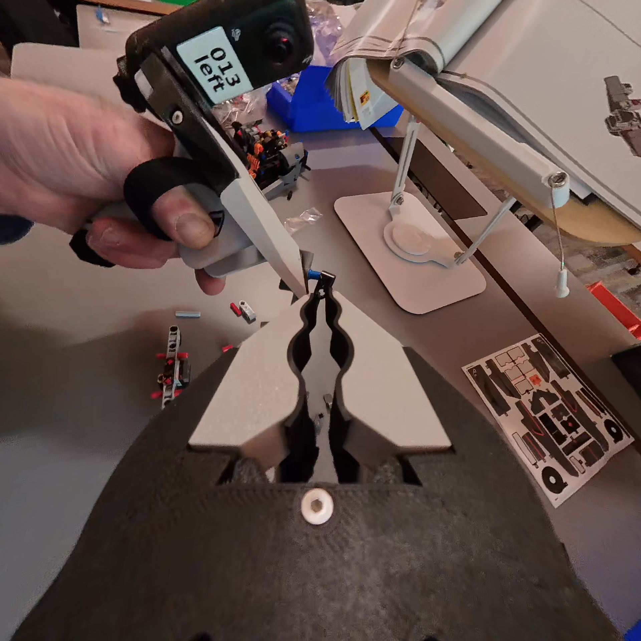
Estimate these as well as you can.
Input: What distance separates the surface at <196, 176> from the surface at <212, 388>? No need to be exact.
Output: 11 centimeters
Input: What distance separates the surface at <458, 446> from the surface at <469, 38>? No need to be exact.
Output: 35 centimeters
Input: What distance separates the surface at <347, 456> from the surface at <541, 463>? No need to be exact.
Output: 21 centimeters
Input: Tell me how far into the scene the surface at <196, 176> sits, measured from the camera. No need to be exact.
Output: 14 centimeters
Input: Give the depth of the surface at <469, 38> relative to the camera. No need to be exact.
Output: 24 centimeters
